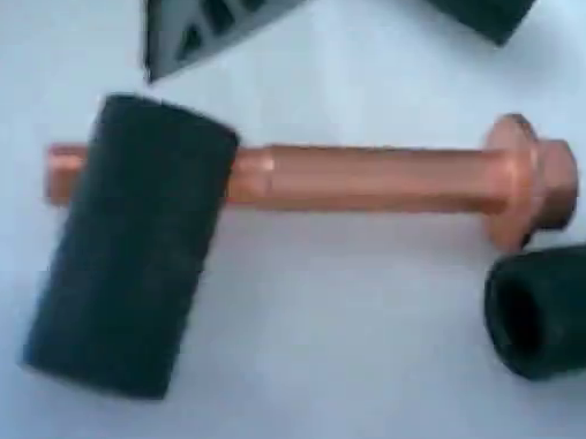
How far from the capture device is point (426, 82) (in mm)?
153

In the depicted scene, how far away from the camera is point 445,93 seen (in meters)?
0.153

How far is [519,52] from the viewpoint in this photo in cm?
15.0

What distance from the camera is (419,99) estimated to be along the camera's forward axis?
0.504ft

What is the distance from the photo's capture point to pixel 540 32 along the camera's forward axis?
0.149m

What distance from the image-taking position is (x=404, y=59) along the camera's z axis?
151 mm

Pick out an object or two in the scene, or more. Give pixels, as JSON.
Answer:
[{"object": "sleeve", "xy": [132, 246]}]

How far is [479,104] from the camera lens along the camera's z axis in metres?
0.154
